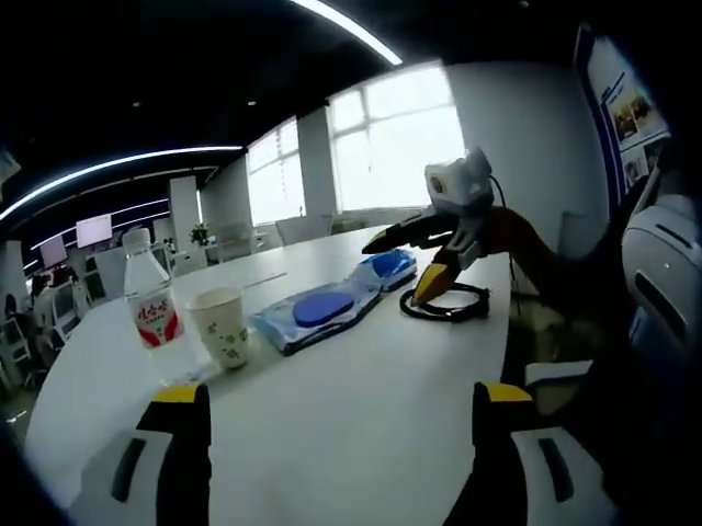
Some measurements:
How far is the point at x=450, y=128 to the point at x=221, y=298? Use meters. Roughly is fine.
About 2.57 m
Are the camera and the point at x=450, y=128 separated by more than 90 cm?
Yes
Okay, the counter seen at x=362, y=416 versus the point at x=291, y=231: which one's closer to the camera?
The counter seen at x=362, y=416
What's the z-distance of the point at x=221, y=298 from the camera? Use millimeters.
About 256 mm
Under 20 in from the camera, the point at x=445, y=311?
Yes
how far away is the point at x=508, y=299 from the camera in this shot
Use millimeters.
About 326 mm
